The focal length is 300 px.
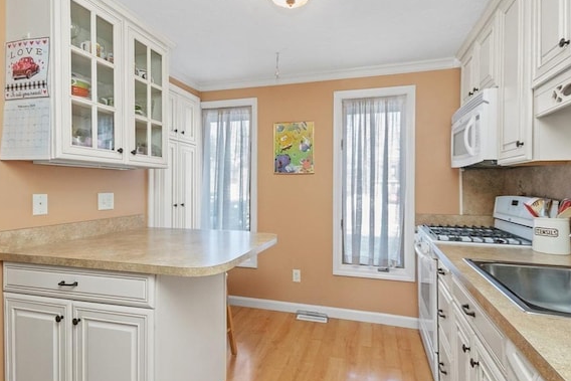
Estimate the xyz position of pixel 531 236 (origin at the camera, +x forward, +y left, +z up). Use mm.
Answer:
(1816, -1531, -288)

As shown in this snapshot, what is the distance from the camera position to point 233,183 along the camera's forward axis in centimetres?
334

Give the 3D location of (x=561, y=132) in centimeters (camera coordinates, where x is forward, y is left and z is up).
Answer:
(135, -128, 27)

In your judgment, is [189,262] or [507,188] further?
[507,188]

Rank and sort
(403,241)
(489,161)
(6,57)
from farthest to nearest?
1. (403,241)
2. (489,161)
3. (6,57)

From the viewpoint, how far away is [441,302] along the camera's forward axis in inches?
68.9

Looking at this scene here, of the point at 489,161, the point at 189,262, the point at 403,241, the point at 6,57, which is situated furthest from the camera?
the point at 403,241

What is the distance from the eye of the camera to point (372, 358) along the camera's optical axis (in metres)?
2.23

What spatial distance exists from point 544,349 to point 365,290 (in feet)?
7.51

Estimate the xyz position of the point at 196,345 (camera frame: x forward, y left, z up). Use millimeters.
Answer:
(1643, 492, -857)

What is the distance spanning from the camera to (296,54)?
2591 mm

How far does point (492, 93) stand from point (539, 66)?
1.54 ft

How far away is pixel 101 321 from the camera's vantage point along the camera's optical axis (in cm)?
138

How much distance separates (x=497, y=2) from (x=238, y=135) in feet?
7.99

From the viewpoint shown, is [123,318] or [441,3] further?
[441,3]

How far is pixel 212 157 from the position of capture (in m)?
3.40

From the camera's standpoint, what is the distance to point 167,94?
223 centimetres

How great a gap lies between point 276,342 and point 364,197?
5.05 feet

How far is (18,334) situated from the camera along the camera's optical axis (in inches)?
60.7

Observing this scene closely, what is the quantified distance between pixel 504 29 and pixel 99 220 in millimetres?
2816

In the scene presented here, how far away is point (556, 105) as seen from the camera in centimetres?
121

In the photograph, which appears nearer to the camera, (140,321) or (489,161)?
(140,321)

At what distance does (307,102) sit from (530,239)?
2.17 meters
